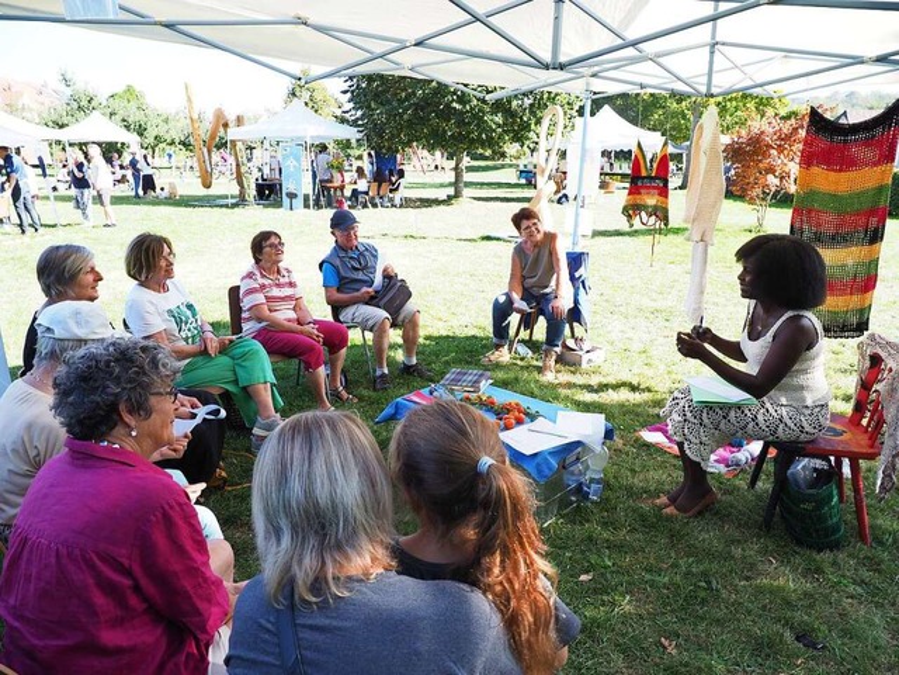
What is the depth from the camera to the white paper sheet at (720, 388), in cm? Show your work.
Edge pixels: (692, 397), (755, 399)
Physical size across the view ≈ 32.1 cm
Apparent size = √((755 - 692)² + (399 - 397)²) = 63 px
Focal length ≈ 630 px
Depth = focal length · physical size / apparent size = 630 · 32.1 / 63 = 321.0 cm
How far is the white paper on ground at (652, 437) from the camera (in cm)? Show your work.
Edge pixels: (640, 436), (667, 438)
Physical size across the view ≈ 18.3 cm
Apparent size = √((667 - 640)² + (438 - 436)²) = 27 px
Depth = focal length · physical size / apparent size = 630 · 18.3 / 27 = 427.0 cm
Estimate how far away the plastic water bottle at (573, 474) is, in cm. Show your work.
Edge pixels: (577, 453), (576, 502)
Physical size across the view ≈ 27.0 cm
Apparent size = √((577 - 576)² + (502 - 453)²) = 49 px
Depth = focal length · physical size / apparent size = 630 · 27.0 / 49 = 347.1 cm
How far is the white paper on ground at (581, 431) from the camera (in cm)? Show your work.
Edge pixels: (555, 425), (605, 425)
Physical size across the view ≈ 27.1 cm
Apparent size = 605 - 555 = 50 px
Depth = focal length · physical size / apparent size = 630 · 27.1 / 50 = 341.5 cm
